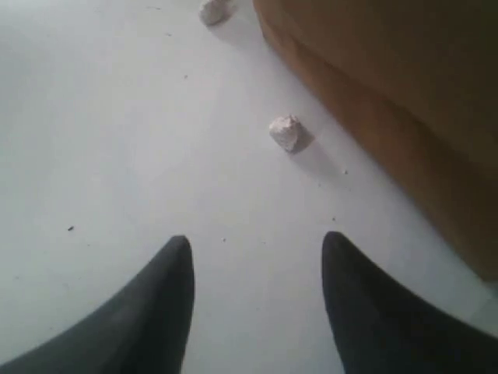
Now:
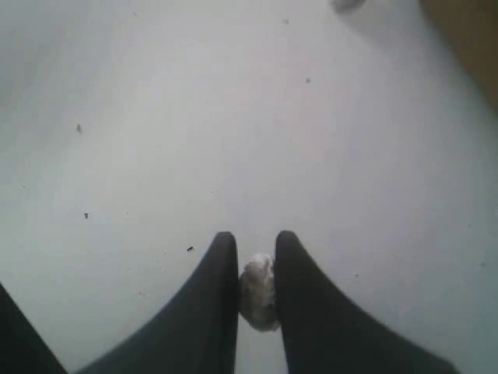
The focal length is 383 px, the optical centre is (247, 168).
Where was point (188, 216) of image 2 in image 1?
[68, 191]
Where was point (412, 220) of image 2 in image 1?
[264, 179]
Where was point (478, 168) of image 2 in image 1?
[314, 134]
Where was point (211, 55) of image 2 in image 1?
[100, 55]
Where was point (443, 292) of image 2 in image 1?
[292, 241]
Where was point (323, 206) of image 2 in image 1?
[190, 173]
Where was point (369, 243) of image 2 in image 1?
[228, 202]
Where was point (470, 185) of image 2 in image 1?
[308, 148]
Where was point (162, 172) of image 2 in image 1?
[47, 153]
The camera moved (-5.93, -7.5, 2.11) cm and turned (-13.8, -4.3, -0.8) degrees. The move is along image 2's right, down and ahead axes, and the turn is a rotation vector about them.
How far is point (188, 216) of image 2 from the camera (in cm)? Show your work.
In image 1: (68, 191)
Lens distortion: small
With the camera's turn undone = (68, 191) rotated by (13.8, 4.3, 0.8) degrees = (100, 96)
Parallax in y = 96 − 216 = -120 px
Pixels from centre = 96 − 168 = -72 px
Depth = (focal length × move down − pixels from centre × move ahead) / parallax = (383 × (-7.5) − (-72) × 2.11) / (-120) = (-2872.5 − (-151.92)) / (-120) = -2720.58 / (-120) = 22.7 cm
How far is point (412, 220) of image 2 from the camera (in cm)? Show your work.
In image 1: (264, 179)
Lens distortion: small
With the camera's turn undone = (264, 179) rotated by (13.8, 4.3, 0.8) degrees = (294, 86)
Parallax in y = 86 − 220 = -134 px
Pixels from centre = 86 − 168 = -82 px
Depth = (focal length × move down − pixels from centre × move ahead) / parallax = (383 × (-7.5) − (-82) × 2.11) / (-134) = (-2872.5 − (-173.02)) / (-134) = -2699.48 / (-134) = 20.1 cm
